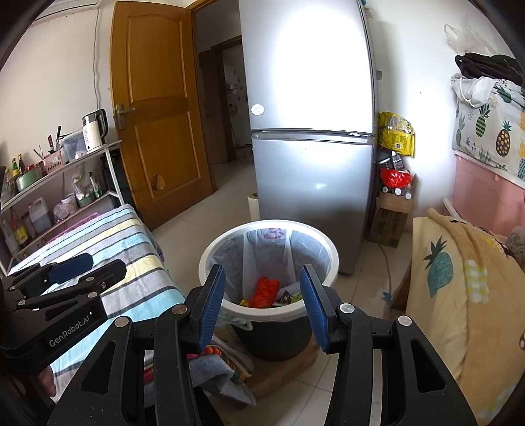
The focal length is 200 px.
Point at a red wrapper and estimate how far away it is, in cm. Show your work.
Position in the image: (264, 292)
Opposite edges: (254, 290), (275, 298)
Span in pixels = √((275 − 254)² + (298 − 290)²) = 22 px
Physical span ≈ 4.9 cm
Depth = focal length × physical span / span in pixels = 200 × 4.9 / 22 = 44.5 cm
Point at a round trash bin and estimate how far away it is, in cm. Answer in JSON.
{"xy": [331, 249], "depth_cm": 33.9}
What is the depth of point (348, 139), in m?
0.585
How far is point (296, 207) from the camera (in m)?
0.822
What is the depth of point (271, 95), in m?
0.645
